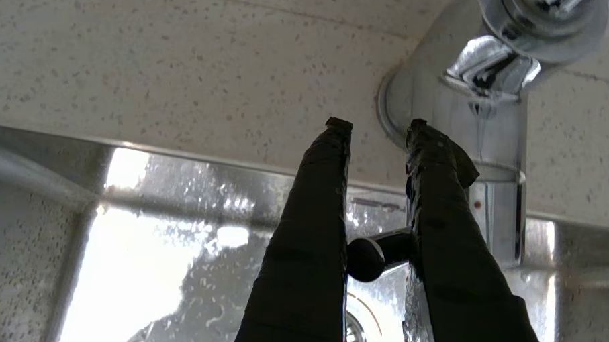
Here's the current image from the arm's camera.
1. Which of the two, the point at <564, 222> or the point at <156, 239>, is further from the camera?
The point at <156, 239>
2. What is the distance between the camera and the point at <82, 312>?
~38.3 cm
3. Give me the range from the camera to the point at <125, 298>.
~39.4 cm
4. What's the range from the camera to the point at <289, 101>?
~23.1 cm
